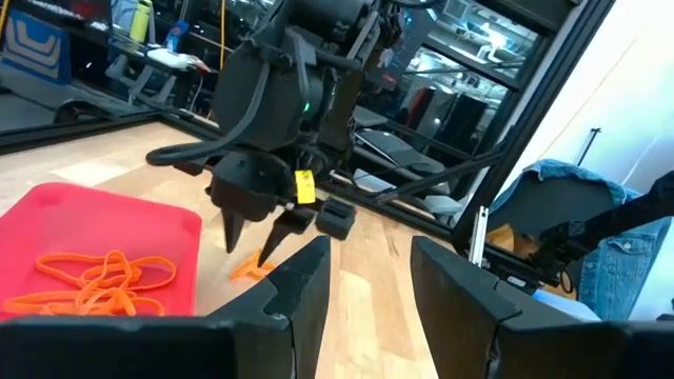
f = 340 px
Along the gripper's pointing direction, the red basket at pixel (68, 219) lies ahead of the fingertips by 168mm.
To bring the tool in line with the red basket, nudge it left.
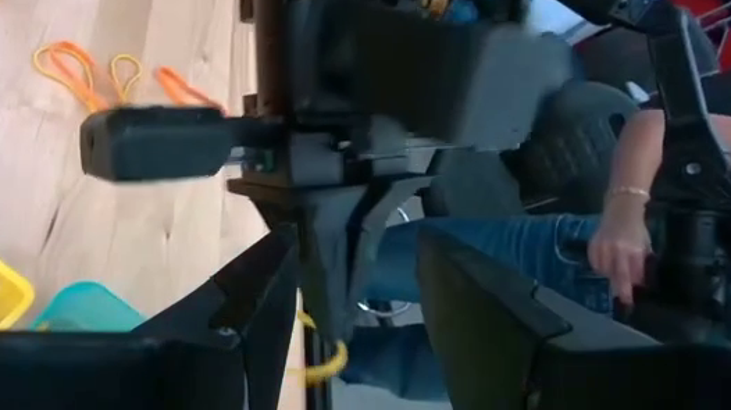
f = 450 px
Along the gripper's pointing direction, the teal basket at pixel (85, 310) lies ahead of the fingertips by 137mm.
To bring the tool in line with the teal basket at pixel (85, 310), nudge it left.
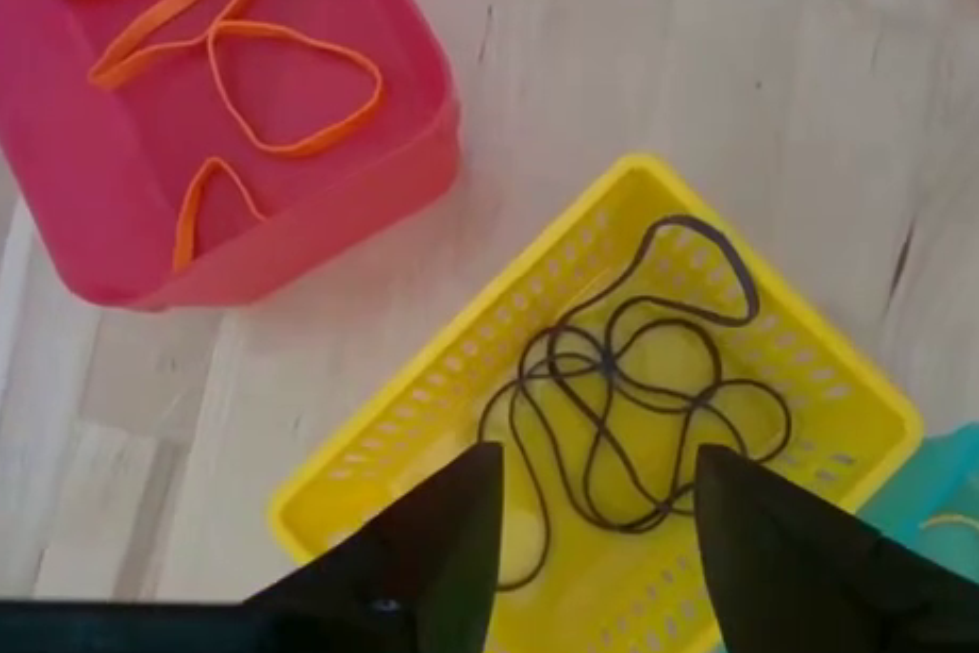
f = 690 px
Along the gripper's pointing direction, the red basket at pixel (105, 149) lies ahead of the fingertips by 168mm.
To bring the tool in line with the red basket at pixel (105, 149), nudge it left.
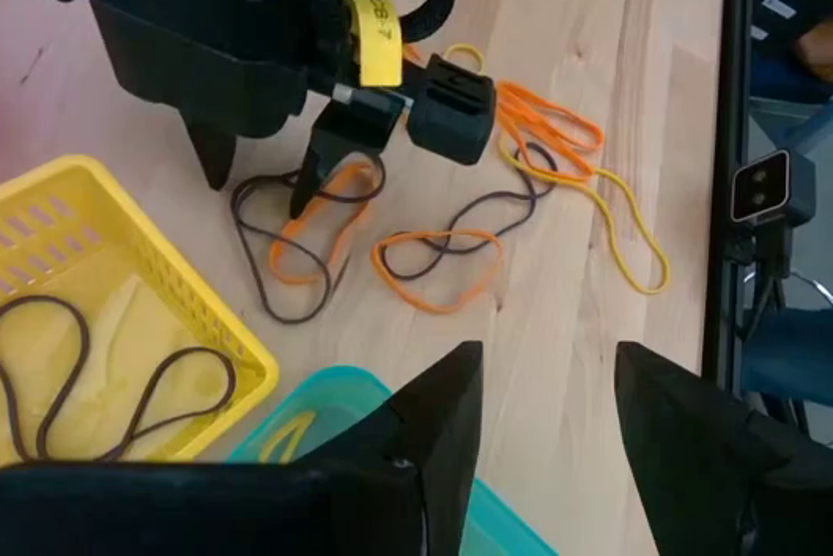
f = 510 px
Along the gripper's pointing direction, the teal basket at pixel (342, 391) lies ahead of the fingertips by 84mm.
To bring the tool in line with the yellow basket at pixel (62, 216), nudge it left.
